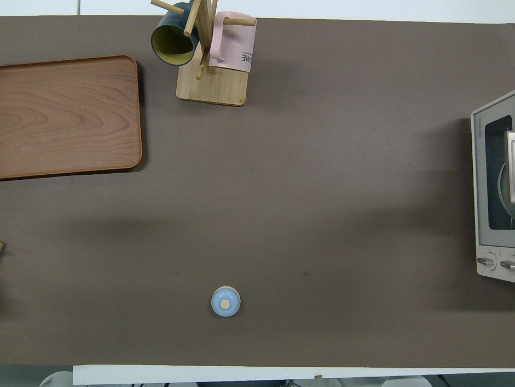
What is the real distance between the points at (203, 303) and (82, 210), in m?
0.342
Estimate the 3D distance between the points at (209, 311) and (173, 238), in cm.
18.0
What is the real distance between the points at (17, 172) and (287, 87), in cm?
64.3
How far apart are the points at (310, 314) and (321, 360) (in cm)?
10.0
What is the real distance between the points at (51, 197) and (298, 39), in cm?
67.5
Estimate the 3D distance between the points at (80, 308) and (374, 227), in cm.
67.7
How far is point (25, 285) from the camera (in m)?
0.824
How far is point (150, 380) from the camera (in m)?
0.815
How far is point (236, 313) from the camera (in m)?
0.821
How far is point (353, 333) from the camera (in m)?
0.823
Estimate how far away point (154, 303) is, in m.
0.831
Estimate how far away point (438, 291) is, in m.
0.836
